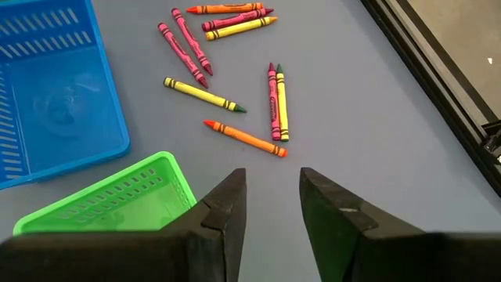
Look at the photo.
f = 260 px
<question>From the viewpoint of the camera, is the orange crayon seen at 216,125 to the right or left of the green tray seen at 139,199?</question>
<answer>right</answer>
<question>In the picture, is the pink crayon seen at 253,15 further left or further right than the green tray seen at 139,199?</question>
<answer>right</answer>
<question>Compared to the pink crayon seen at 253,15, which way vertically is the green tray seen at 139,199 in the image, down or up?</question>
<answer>down</answer>
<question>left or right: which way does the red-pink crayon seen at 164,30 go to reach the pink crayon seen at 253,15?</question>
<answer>right</answer>
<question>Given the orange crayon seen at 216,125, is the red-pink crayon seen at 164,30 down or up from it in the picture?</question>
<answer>up</answer>
